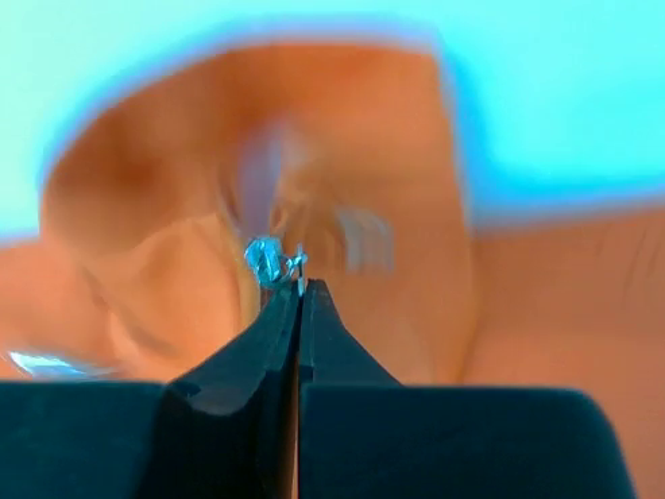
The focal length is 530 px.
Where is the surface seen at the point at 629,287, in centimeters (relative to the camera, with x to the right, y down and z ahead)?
(16.8, 2.2, 30.1)

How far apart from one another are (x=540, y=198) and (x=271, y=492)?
0.288 metres

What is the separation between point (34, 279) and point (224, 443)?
0.354m

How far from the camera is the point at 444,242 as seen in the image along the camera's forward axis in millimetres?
300

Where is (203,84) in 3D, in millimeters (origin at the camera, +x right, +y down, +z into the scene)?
(-75, -95, 299)

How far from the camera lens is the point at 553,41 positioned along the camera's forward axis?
299 mm

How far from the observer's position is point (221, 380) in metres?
0.078

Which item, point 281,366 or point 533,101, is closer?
point 281,366

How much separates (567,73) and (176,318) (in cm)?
26.8

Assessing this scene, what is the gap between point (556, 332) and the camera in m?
0.311

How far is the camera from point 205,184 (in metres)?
0.307

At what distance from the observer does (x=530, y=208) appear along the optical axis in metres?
0.312

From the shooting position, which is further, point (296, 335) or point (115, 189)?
point (115, 189)

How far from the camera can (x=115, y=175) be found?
0.309m

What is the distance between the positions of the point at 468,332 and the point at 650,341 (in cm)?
10.2

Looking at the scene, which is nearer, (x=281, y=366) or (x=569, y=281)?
(x=281, y=366)

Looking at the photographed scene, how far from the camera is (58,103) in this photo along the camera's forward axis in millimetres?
321

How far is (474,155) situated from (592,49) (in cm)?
9.0

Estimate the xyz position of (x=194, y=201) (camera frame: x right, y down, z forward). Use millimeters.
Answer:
(-80, -28, 308)

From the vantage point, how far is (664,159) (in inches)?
11.77

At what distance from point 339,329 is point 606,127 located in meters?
0.265
